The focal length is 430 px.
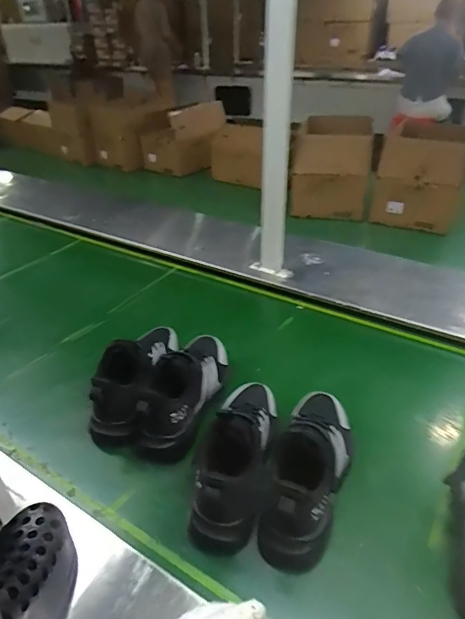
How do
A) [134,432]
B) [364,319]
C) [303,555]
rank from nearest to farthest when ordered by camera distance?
[303,555], [134,432], [364,319]

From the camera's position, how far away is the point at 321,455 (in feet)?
1.517

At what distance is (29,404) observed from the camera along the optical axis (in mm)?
663

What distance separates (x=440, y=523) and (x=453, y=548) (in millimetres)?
28

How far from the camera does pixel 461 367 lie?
27.82 inches

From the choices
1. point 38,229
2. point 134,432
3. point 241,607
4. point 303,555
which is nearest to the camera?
point 241,607

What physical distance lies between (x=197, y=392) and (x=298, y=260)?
19.05 inches

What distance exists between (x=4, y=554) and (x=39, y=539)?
0.031 m

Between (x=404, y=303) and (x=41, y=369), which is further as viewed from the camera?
(x=404, y=303)

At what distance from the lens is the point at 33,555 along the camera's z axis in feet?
1.309

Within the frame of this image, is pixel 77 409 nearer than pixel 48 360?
Yes

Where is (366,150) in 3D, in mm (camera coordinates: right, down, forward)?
(843, -1001, 2687)

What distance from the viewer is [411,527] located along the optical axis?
1.647 ft

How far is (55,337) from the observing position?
0.811m

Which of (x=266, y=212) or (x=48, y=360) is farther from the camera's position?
(x=266, y=212)

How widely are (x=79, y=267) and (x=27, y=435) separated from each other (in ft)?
1.603

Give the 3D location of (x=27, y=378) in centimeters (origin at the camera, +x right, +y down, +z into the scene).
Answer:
(-34.8, 11.8, 72.6)

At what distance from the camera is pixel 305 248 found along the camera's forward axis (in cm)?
102.0

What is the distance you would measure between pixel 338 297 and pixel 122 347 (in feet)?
1.471

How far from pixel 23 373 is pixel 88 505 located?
30.7cm

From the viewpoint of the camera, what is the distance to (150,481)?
1.823 feet

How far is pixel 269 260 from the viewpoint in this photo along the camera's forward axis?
91.7cm

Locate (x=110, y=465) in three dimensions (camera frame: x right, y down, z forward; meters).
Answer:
(-0.167, 0.213, 0.584)
